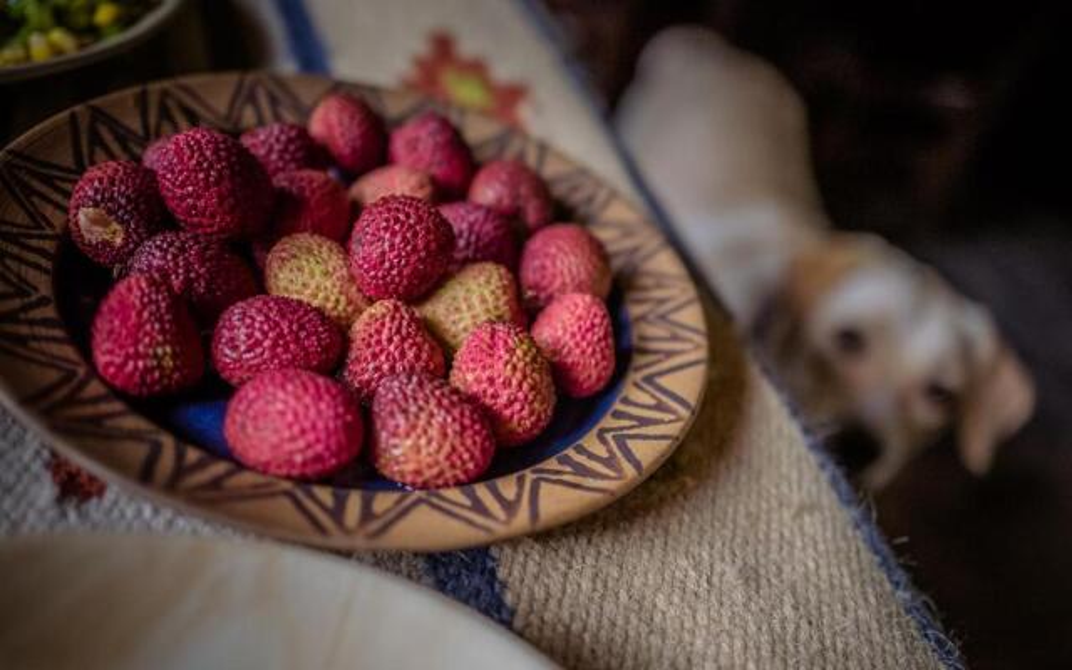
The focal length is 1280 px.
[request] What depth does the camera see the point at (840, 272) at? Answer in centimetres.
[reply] 70.7 cm
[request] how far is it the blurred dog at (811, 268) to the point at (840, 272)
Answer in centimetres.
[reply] 1.7 cm
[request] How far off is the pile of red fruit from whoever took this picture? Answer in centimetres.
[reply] 37.9 cm
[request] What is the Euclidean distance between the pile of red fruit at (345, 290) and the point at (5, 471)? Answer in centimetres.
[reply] 10.7 cm
